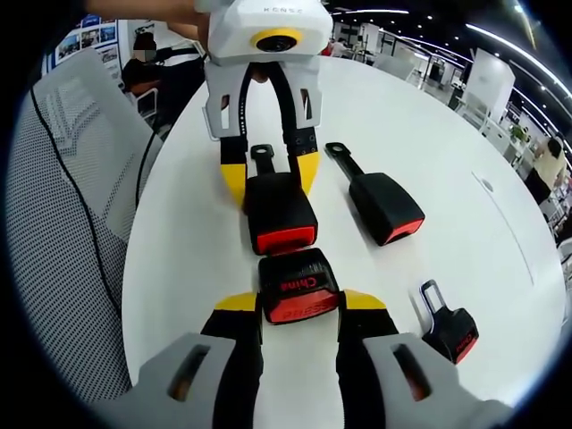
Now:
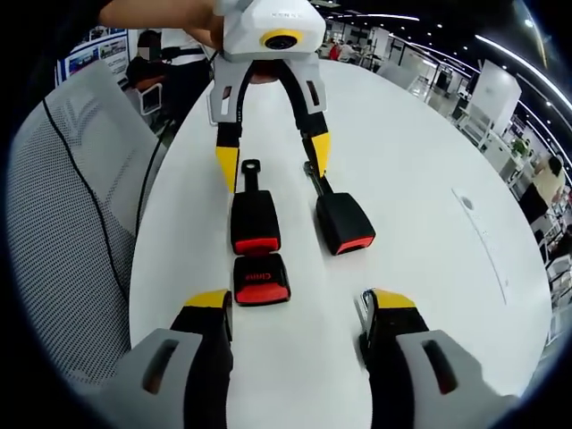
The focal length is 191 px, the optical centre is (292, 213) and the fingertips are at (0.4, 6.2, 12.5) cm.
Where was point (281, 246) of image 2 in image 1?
[316, 237]
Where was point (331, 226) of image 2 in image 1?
[376, 210]
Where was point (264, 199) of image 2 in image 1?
[286, 183]
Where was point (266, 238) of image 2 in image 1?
[300, 227]
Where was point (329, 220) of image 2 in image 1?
[372, 203]
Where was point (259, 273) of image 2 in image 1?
[300, 280]
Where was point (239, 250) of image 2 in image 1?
[262, 245]
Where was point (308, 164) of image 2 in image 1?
[331, 145]
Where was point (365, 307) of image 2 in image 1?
[424, 302]
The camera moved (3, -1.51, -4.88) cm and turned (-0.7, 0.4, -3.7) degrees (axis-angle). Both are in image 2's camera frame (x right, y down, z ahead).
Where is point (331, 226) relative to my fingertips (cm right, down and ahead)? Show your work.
In image 1: (376, 210)
Lens distortion: too large to triangulate
Depth ≈ 20.2 cm
Right of the camera = (x - centre x) · depth / focal length = (331 - 292) · 20.2 / 191 = 4.1 cm
Down from the camera = (y - centre y) · depth / focal length = (226 - 213) · 20.2 / 191 = 1.4 cm
Offset = (right, down, depth) - fingertips = (4.1, 1.4, 20.2) - (0.4, 6.2, 12.5) = (3.7, -4.8, 7.7) cm
If I closed now, would that point be between the fingertips? no
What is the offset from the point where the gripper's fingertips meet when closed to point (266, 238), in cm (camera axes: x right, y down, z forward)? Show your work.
In image 1: (300, 227)
Lens distortion: small
Without the rotation = (300, 227) rotated by (0.7, -0.4, 3.7) degrees = (298, 225)
Disparity in x = 298 - 266 = 32 px
Pixels from centre = 298 - 292 = 6 px
Depth = (focal length · move right - pixels from centre · move ahead) / disparity = (191 · 3 - 6 · (-4.88)) / 32 = (573 - (-29.28)) / 32 = 602.28 / 32 = 18.8 cm
Right of the camera = (x - centre x) · depth / focal length = (266 - 292) · 18.8 / 191 = -2.6 cm
Down from the camera = (y - centre y) · depth / focal length = (238 - 213) · 18.8 / 191 = 2.5 cm
Offset = (right, down, depth) - fingertips = (-2.6, 2.5, 18.8) - (0.4, 6.2, 12.5) = (-3.0, -3.7, 6.3) cm
If I closed now, would that point be between the fingertips? no
